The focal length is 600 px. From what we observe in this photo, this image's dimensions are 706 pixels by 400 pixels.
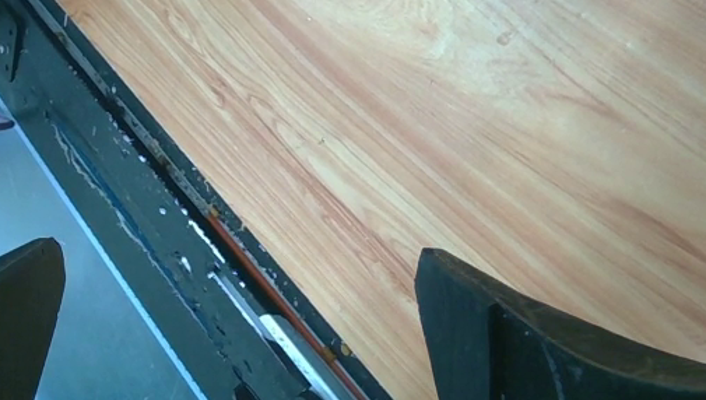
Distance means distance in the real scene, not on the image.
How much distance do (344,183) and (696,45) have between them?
164mm

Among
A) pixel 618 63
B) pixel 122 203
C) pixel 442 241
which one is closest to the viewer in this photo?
pixel 618 63

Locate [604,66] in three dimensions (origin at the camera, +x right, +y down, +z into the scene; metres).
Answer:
(0.090, -0.049, 0.232)

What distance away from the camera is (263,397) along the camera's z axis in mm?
407

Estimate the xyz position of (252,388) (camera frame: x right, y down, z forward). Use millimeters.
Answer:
(-70, 130, 411)

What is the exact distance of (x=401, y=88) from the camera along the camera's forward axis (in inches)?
11.24

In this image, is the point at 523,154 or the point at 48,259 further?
the point at 523,154

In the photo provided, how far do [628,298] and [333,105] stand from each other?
0.158 metres

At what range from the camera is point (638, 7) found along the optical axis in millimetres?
221

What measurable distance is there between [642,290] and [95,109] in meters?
0.404

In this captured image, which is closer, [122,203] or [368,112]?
[368,112]

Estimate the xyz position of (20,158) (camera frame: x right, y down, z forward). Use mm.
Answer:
(-349, -43, 583)

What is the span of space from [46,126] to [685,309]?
50.8 cm

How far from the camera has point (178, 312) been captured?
0.451 metres

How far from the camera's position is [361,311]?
33.5cm

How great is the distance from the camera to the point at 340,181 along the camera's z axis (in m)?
0.323

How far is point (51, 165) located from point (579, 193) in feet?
1.552

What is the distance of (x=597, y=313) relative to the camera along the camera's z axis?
10.07 inches

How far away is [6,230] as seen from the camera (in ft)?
2.154

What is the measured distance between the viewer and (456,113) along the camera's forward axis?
272mm

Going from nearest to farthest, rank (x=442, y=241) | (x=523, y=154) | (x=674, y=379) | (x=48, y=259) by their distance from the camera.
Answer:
1. (x=674, y=379)
2. (x=48, y=259)
3. (x=523, y=154)
4. (x=442, y=241)

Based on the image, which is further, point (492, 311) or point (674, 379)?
point (492, 311)
